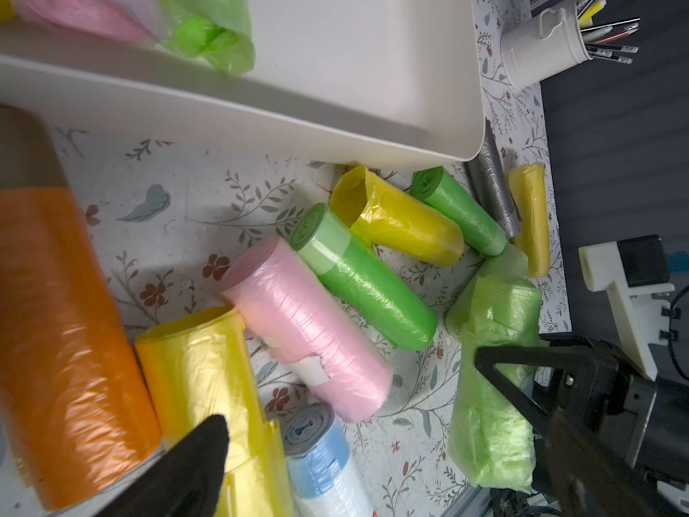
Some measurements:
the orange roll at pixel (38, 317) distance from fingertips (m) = 0.14
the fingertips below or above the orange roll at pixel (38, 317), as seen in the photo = below
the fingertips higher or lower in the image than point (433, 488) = higher
